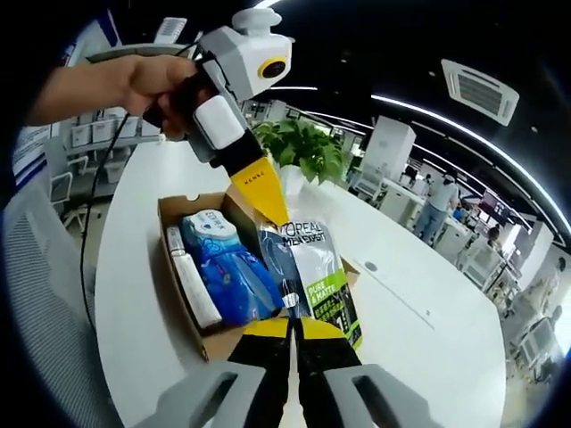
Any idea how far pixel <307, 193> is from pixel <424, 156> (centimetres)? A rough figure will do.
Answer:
About 627 centimetres.
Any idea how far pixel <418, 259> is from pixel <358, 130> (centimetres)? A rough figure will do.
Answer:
About 594 centimetres.
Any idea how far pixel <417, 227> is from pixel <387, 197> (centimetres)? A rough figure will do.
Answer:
About 76 centimetres.
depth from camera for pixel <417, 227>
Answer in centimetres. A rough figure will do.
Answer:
About 241 centimetres.
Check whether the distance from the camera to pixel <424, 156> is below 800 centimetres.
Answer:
Yep.
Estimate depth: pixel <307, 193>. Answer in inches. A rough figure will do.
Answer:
About 33 inches.
